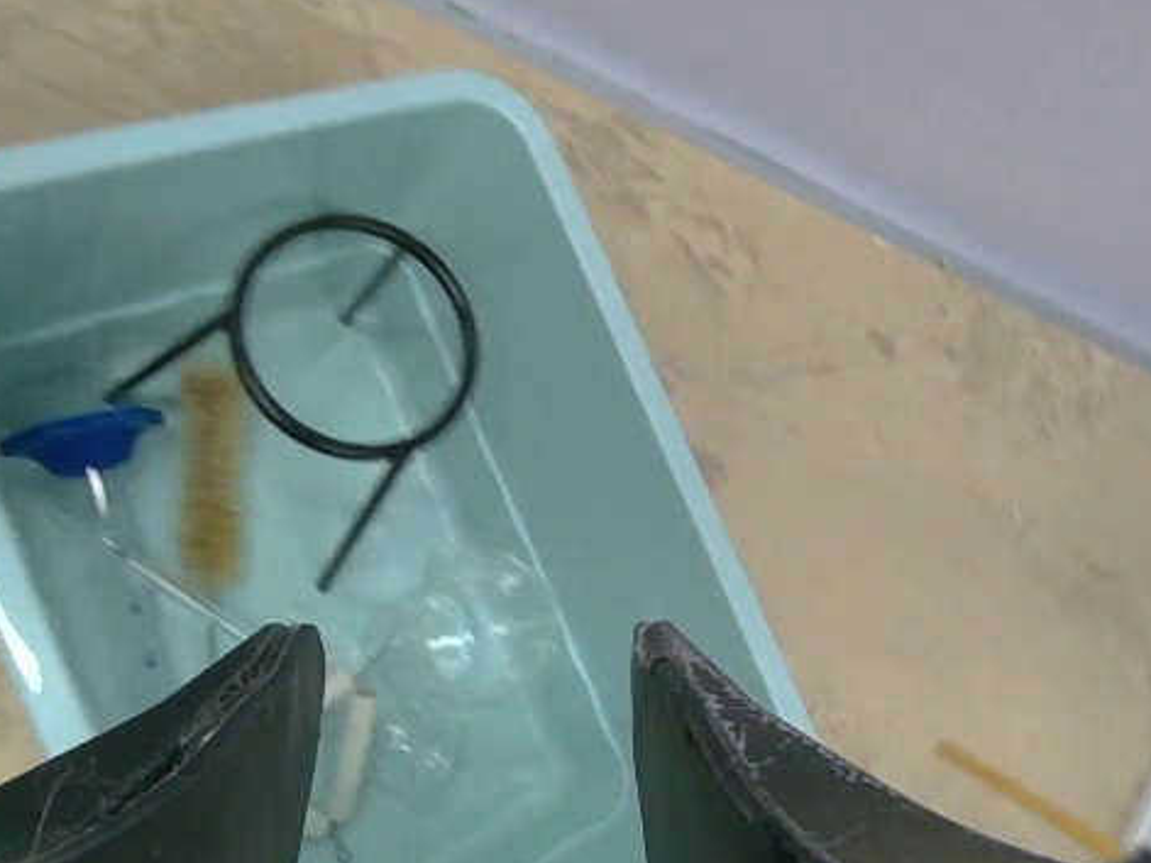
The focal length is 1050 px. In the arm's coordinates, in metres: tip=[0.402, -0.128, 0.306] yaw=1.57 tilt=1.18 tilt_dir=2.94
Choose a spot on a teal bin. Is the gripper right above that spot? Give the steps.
Teal bin: at (50, 253)
Where the gripper would land: (163, 741)
Gap right in the picture ≈ -0.063 m
Gap up in the picture ≈ 0.137 m
Picture right, in the arm's axes = (cos(yaw), sin(yaw)) = (cos(1.57), sin(1.57)) = (0.001, 1.000)
Picture up, in the arm's axes = (-sin(yaw), cos(yaw)) = (-1.000, 0.001)
Move = gap right × picture right + gap up × picture up = -0.063 × (0.001, 1.000) + 0.137 × (-1.000, 0.001) = (-0.137, -0.063) m
New position = tip + move = (0.402, -0.128) + (-0.137, -0.063) = (0.265, -0.191) m
Distance to move = √((-0.137)² + (-0.063)²) = 0.151 m
Lined up (within 0.02 m)? 0.151 ≥ 0.02, so no
